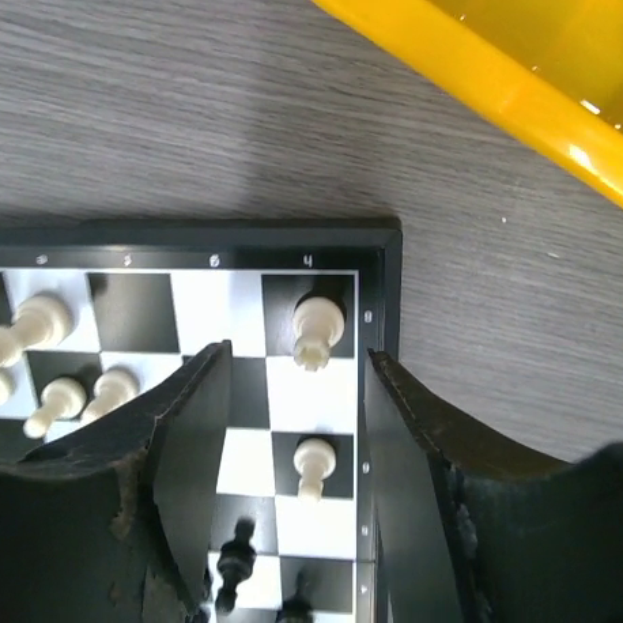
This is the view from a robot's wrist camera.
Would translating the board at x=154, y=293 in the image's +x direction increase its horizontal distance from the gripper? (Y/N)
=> N
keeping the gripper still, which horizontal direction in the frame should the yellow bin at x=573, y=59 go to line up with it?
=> left
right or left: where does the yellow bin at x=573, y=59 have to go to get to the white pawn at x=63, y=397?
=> left
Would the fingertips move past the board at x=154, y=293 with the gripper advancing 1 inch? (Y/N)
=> N
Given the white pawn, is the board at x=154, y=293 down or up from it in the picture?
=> up
